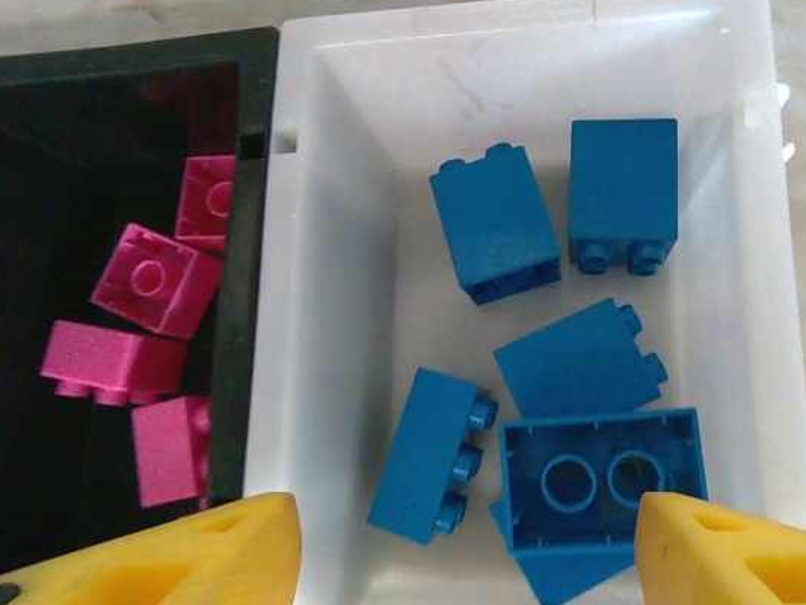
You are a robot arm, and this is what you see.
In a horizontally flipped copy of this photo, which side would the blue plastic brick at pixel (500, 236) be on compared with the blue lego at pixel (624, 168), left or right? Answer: right
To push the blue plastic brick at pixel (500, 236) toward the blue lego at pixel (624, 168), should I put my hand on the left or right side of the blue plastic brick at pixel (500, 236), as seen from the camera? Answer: left
